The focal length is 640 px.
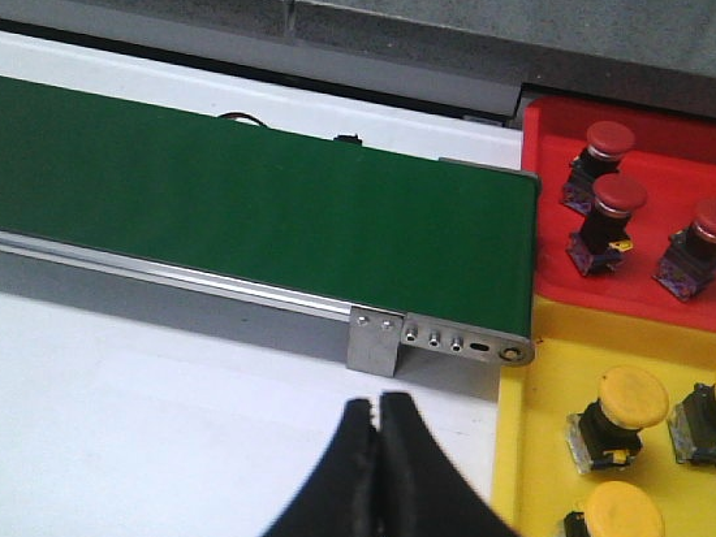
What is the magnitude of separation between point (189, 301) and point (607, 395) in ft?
0.954

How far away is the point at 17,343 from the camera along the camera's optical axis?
1.445 ft

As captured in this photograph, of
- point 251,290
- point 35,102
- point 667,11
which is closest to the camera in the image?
point 251,290

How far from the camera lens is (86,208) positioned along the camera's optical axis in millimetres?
427

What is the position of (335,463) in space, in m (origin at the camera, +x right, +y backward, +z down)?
(-0.003, -0.089, 0.027)

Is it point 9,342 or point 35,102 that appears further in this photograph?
point 35,102

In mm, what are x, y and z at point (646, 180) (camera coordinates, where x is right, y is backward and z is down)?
(264, -585, -81)

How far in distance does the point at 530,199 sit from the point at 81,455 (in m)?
0.340

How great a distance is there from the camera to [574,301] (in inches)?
17.71

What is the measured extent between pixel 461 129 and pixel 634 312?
0.262m

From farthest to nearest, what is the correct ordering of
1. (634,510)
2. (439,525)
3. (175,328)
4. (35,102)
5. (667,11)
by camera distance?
(667,11)
(35,102)
(175,328)
(634,510)
(439,525)

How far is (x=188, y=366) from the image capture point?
1.433 feet

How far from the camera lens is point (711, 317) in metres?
0.445

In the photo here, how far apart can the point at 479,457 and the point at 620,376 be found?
103 millimetres

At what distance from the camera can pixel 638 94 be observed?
1.854 ft

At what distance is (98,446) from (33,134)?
23.1cm

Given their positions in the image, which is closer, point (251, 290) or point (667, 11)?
point (251, 290)

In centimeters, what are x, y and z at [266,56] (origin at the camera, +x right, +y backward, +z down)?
(-9.1, -64.0, -21.0)

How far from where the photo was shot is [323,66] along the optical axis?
0.633 m

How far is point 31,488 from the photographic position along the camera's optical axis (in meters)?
0.378

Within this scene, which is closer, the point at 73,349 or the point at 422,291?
the point at 422,291

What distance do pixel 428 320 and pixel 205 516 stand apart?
0.172 meters

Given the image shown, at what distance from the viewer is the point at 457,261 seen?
417 mm
